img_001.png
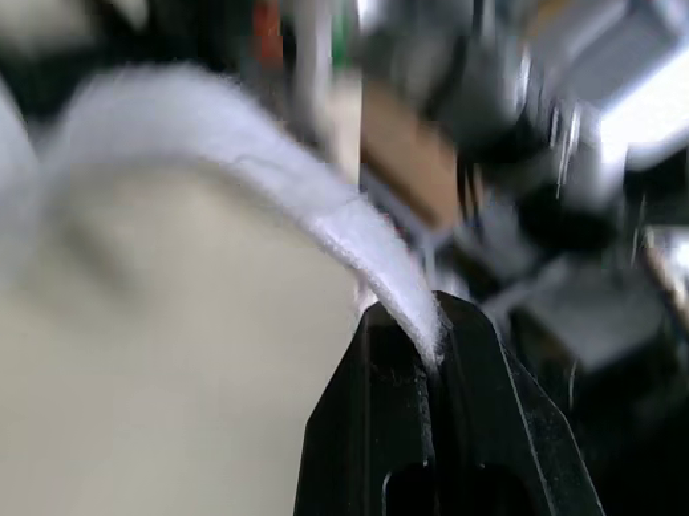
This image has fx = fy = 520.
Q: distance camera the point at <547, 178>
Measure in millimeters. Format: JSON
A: {"value_mm": 307}
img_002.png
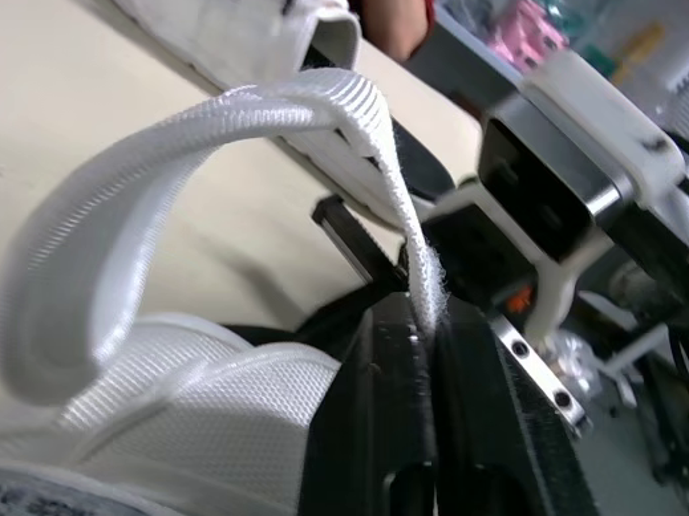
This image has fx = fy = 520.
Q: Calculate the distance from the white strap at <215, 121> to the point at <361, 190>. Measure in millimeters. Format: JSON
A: {"value_mm": 241}
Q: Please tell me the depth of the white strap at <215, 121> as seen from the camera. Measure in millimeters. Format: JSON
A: {"value_mm": 67}
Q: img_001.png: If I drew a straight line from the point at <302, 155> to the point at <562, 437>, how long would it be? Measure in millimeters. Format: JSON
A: {"value_mm": 50}
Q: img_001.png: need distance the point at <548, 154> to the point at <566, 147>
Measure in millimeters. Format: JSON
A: {"value_mm": 11}
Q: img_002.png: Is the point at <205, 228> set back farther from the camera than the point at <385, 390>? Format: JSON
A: {"value": true}
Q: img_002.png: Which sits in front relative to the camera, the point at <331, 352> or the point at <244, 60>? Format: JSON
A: {"value": "point at <331, 352>"}
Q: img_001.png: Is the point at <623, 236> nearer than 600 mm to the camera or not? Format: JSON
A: {"value": true}
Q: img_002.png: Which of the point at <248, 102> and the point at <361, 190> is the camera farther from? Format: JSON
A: {"value": "point at <361, 190>"}
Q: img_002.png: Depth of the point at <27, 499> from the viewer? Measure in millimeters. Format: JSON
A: {"value_mm": 85}
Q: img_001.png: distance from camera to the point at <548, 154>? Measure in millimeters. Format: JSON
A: {"value_mm": 299}
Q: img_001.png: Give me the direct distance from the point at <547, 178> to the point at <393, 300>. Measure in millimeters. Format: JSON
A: {"value_mm": 269}
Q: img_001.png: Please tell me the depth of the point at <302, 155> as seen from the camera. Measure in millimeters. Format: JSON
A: {"value_mm": 74}
